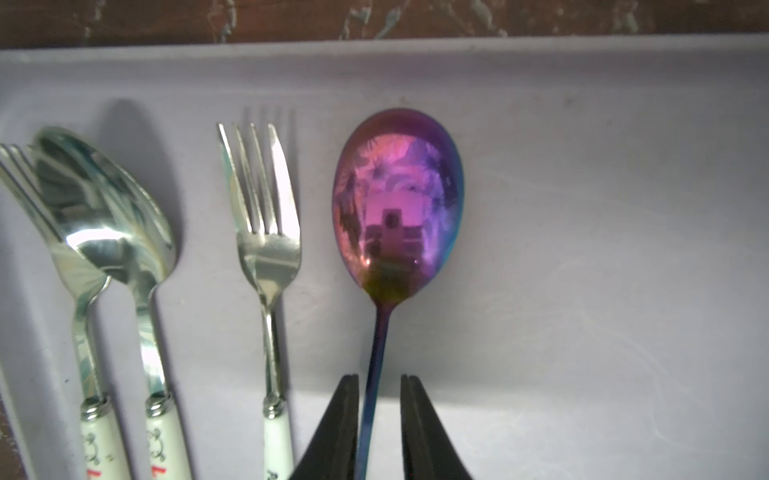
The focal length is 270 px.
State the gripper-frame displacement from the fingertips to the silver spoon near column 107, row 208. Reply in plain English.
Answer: Shift 84 mm to the left, 58 mm up and 15 mm forward.
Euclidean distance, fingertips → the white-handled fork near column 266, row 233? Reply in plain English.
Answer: Approximately 66 mm.
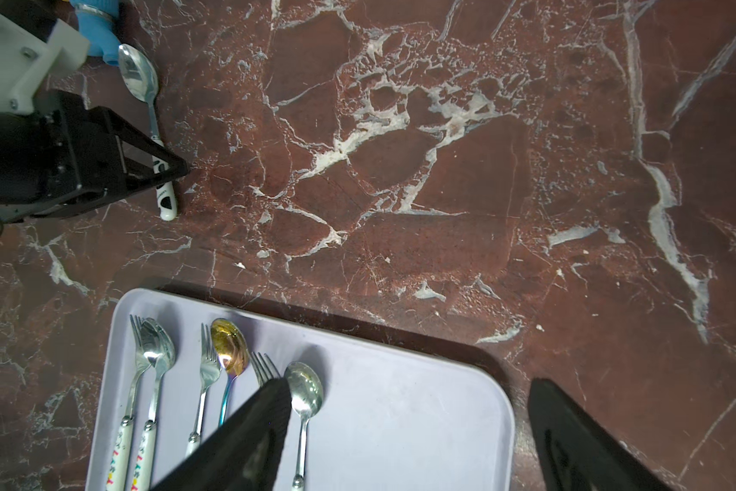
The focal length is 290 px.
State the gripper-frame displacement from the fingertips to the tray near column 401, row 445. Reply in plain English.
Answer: Shift 5 mm to the left, 154 mm down and 70 mm forward.
